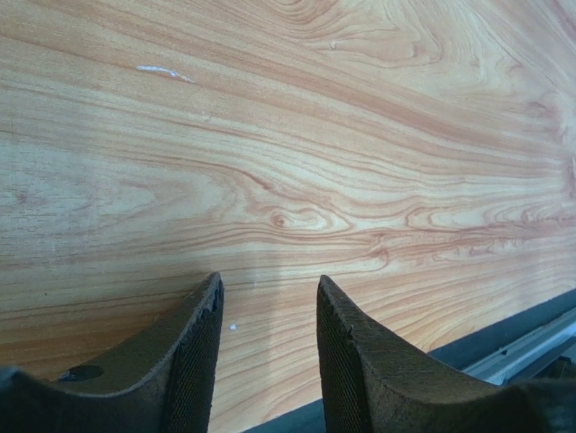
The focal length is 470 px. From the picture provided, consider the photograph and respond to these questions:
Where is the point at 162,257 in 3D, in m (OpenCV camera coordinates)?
(-0.037, 0.012, 0.137)

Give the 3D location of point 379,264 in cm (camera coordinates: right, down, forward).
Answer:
(4.3, 2.3, 22.3)

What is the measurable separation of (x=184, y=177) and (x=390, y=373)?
0.089 metres

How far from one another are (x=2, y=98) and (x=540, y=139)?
0.398 meters

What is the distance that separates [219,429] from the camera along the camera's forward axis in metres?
0.155

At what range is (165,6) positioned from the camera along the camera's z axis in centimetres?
13.5

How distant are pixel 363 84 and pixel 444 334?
0.514 feet

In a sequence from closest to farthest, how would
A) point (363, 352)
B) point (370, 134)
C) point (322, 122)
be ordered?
point (363, 352) → point (322, 122) → point (370, 134)

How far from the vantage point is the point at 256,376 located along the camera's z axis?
0.167 metres

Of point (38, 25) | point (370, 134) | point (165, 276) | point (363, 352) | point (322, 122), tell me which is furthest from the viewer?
point (370, 134)

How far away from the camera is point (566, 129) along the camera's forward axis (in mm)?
449

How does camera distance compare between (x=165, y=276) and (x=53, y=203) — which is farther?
(x=165, y=276)

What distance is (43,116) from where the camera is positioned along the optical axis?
0.366ft

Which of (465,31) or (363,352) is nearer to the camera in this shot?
(363,352)

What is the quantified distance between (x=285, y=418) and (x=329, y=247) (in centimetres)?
7.0

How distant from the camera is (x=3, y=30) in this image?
0.105 meters

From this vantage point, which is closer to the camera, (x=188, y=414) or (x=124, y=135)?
(x=188, y=414)

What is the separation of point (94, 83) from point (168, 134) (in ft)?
0.081

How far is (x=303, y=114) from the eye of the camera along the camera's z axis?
0.180 meters

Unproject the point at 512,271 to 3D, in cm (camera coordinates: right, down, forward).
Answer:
(16.8, 4.1, 35.7)

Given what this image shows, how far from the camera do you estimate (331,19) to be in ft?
0.625

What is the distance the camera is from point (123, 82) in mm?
127

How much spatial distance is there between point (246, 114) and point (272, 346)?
83mm
